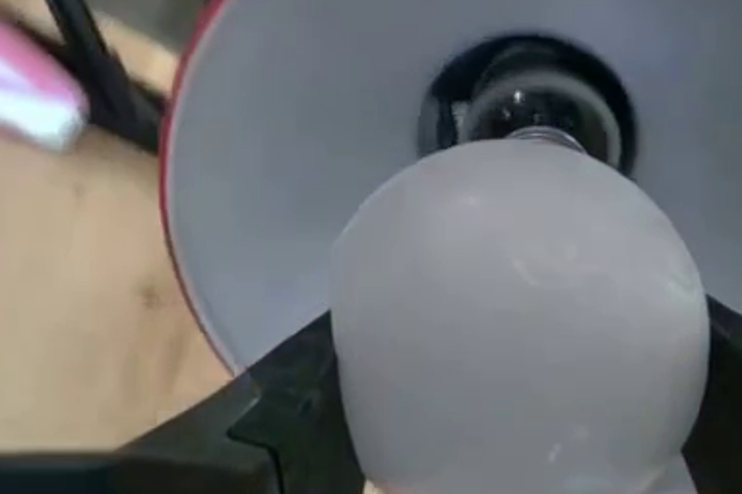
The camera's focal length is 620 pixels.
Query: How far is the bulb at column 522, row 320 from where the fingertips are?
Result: about 0.033 m
